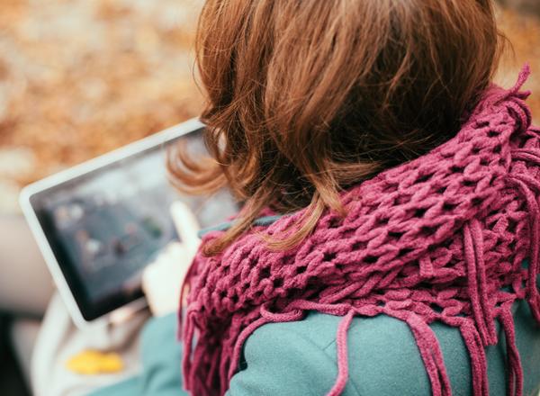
**What's the camera's distance to the tablet? Reply in plain English.**
About 0.820 m from the camera.

